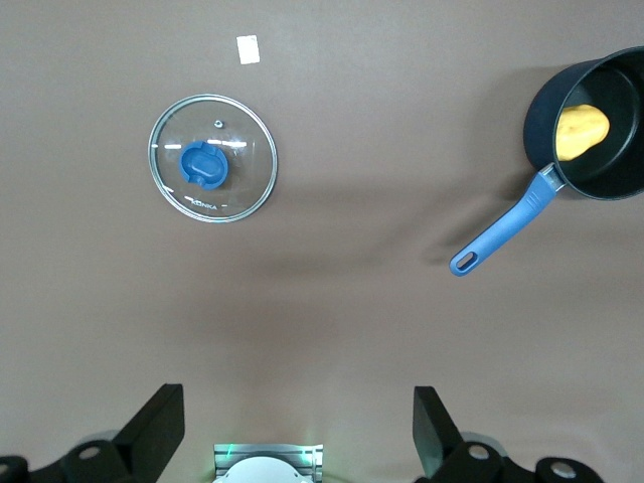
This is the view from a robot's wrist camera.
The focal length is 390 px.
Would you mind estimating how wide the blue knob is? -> about 2.3 inches
